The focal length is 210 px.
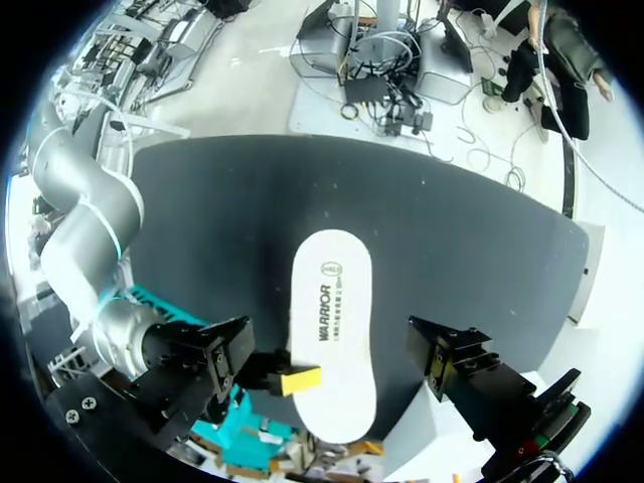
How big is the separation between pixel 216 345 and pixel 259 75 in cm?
141.4

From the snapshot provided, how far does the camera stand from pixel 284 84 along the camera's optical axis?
0.91 m

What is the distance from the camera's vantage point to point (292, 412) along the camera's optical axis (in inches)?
16.25

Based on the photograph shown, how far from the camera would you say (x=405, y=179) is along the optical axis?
0.27 metres

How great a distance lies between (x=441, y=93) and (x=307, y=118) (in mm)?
648

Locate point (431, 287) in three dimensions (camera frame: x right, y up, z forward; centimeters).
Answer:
(15.6, -6.0, 29.5)

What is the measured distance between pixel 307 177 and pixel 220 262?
0.21m

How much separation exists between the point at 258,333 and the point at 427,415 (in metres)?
0.36

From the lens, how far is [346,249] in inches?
6.65

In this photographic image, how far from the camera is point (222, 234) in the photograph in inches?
13.15

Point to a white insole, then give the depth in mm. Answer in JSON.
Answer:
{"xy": [332, 322], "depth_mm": 173}

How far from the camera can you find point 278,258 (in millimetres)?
325

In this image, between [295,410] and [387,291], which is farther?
[295,410]

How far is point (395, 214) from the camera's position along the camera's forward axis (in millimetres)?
283

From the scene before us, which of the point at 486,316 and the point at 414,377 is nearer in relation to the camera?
the point at 486,316

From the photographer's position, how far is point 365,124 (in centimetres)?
83.8

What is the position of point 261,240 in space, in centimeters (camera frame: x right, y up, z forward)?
(-10.6, 1.1, 32.4)

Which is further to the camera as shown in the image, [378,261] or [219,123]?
[219,123]
